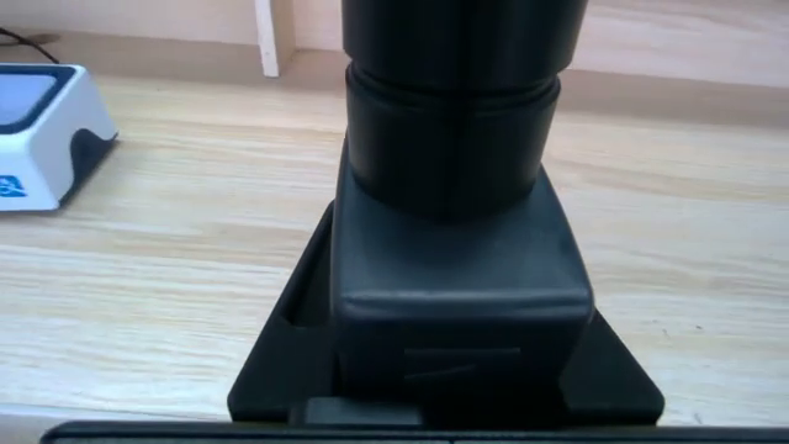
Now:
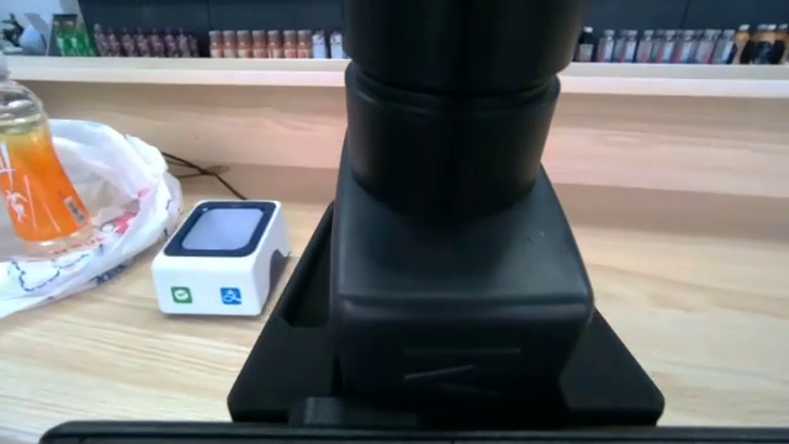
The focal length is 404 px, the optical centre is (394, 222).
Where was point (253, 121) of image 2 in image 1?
out of view
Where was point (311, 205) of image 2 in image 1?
[161, 82]
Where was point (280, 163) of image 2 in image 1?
[129, 33]
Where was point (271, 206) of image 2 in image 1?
[69, 72]
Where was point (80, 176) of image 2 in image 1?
out of view
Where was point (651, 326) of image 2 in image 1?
hidden
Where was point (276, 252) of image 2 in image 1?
[84, 132]
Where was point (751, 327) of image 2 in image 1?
[617, 201]
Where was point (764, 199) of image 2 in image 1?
[659, 77]
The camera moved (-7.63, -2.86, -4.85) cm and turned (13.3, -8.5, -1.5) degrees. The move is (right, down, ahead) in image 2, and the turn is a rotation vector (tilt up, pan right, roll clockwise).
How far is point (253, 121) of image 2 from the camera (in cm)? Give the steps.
Same point in image 1: out of view, so can't triangulate
Depth ~ 66.9 cm
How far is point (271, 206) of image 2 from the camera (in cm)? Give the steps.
Same point in image 1: (69, 72)
Lens distortion: small
With the camera's turn undone = (69, 72) rotated by (-13.3, 8.5, 1.5) degrees = (174, 175)
Shift in x = 174 - 271 = -97 px
Pixels from centre = 174 - 394 = -220 px
Depth = (focal length * move right - pixels from centre * move ahead) / shift = (404 * (-7.63) - (-220) * (-4.85)) / (-97) = (-3082.52 - 1067) / (-97) = -4149.52 / (-97) = 42.8 cm
